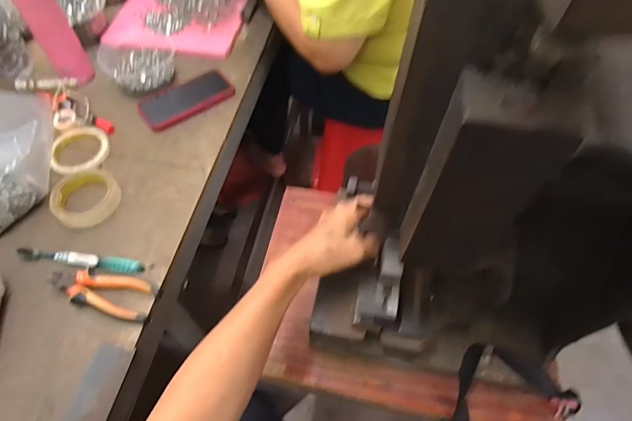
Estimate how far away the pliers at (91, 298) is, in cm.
50.9
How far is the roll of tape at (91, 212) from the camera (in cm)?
58.8
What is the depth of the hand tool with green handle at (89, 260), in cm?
54.1
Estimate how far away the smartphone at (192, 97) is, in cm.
69.9
